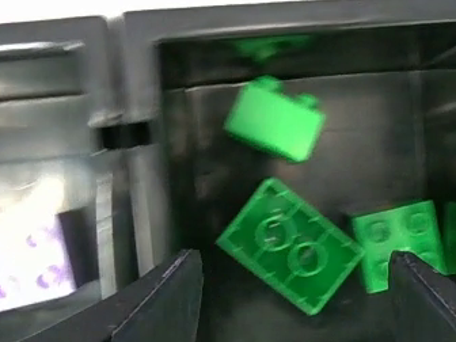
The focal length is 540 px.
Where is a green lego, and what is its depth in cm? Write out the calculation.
Location: (280, 238)
Opposite edges: (243, 208), (340, 285)
Size in the image = sqrt((340 - 243)^2 + (285 - 208)^2) = 124 px
True size ≈ 4.7 cm
Distance from the camera = focal length * true size / size in the image = 540 * 4.7 / 124 = 20.5 cm
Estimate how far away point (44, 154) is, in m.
0.219
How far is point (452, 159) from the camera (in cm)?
20.0
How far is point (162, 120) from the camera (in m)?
0.149
